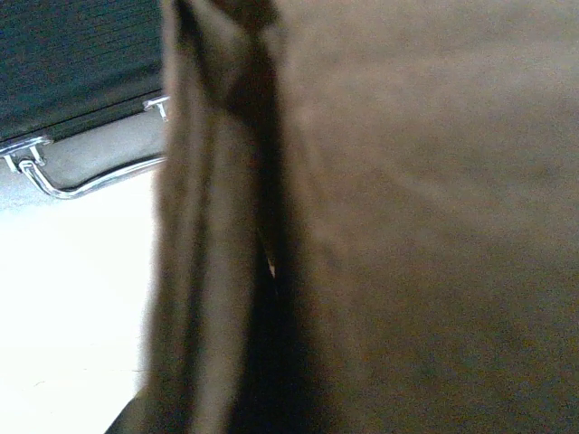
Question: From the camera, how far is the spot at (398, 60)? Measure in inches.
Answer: I'd say 8.3 inches.

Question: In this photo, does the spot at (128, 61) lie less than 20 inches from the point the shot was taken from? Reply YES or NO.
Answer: YES

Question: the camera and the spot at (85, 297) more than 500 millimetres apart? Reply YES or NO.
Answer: NO

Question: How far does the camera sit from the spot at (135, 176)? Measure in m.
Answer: 0.252 metres or so.

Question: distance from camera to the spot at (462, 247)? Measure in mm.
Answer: Looks like 177 millimetres.

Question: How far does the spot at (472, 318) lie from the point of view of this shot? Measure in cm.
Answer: 16.7 centimetres.

